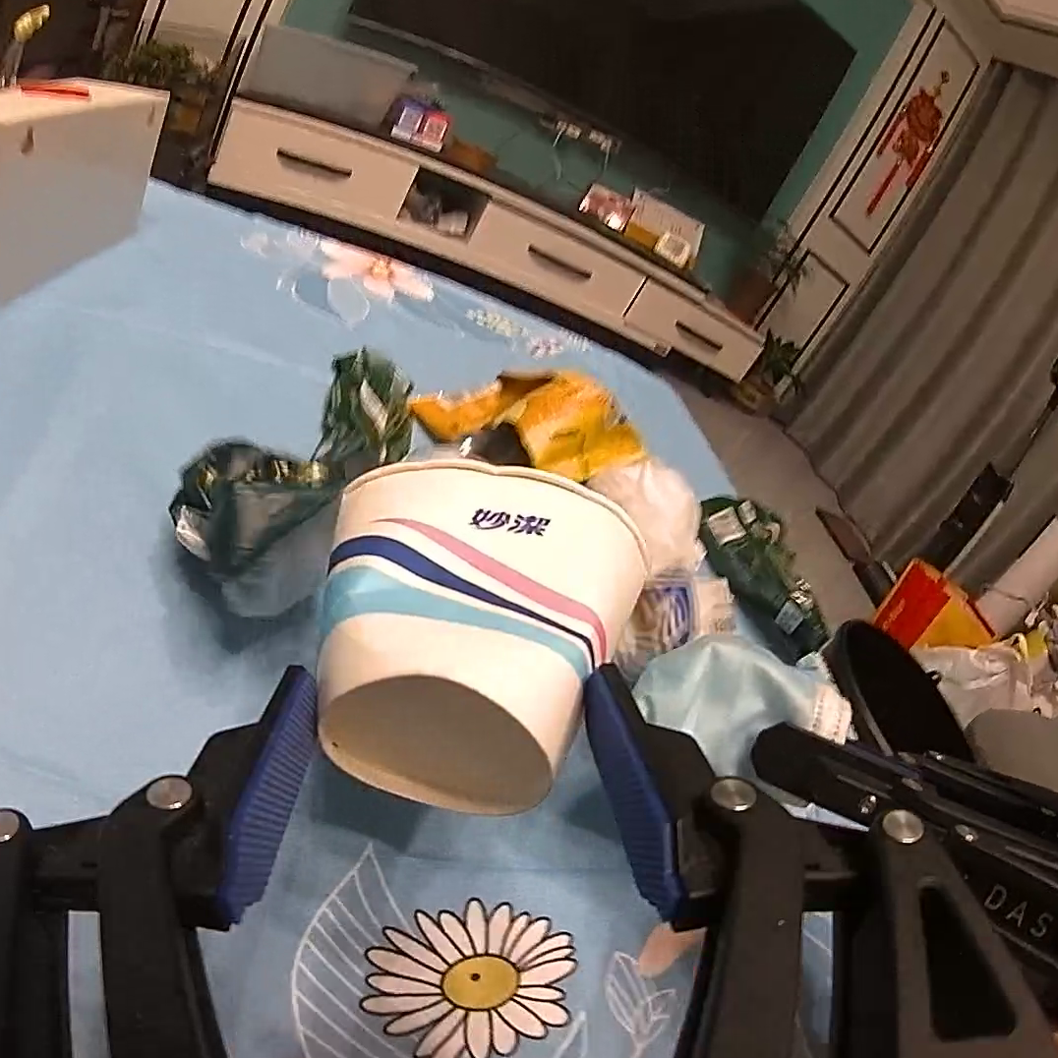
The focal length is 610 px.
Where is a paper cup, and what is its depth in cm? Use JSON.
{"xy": [481, 589], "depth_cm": 12.8}
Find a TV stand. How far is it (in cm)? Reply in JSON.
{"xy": [278, 154], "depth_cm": 147.7}
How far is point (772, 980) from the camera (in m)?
0.041
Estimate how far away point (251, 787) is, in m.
0.079
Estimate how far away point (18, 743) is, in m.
0.141
